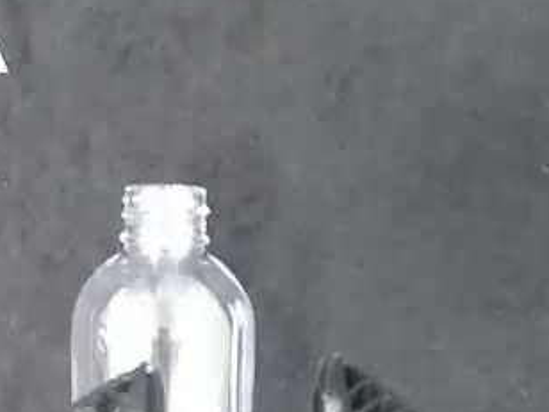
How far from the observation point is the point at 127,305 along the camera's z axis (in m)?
0.15

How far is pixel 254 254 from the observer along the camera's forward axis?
20.2 centimetres

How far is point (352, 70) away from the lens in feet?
0.66

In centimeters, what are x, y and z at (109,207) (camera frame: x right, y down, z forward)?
(-4.2, 0.0, 20.3)

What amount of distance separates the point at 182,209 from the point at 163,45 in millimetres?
56

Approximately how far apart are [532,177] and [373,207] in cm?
3.8

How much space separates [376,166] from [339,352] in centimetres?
4.7

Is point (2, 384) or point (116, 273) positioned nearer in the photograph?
point (116, 273)

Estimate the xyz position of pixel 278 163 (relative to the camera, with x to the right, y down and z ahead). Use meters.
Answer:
(0.001, -0.010, 0.201)

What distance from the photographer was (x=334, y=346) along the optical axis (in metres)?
0.20

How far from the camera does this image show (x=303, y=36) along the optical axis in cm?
19.9

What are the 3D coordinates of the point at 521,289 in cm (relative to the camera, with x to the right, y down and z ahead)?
(6.0, 2.1, 20.3)

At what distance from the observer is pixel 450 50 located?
0.656 feet

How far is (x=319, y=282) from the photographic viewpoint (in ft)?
0.67

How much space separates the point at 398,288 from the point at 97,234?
0.08m

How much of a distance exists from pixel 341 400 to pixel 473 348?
95 mm

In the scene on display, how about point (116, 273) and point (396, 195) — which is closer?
point (116, 273)

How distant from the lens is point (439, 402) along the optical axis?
0.20 m

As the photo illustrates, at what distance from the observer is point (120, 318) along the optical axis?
0.15m

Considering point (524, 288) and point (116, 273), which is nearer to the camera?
point (116, 273)

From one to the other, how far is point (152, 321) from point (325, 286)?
64mm
